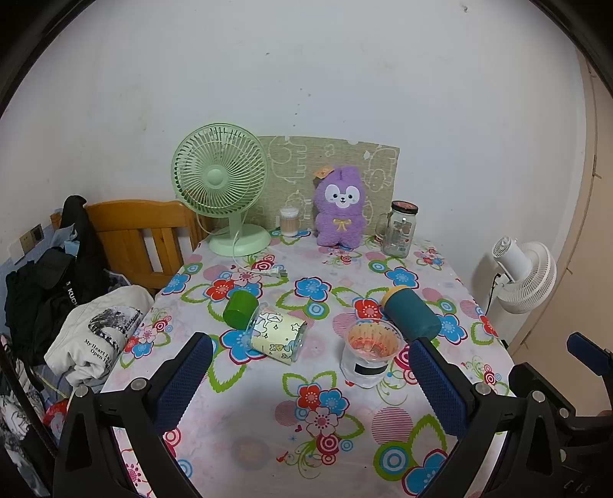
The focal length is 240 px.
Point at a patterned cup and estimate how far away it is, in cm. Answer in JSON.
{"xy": [277, 335], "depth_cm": 29.9}
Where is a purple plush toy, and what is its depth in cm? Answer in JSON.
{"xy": [339, 207], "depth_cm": 58.7}
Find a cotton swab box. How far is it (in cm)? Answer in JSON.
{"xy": [289, 221], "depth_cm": 65.9}
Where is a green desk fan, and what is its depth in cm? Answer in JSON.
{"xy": [222, 191], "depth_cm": 44.9}
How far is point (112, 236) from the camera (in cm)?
68.4
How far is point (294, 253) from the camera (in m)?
0.600
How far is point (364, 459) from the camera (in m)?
0.202
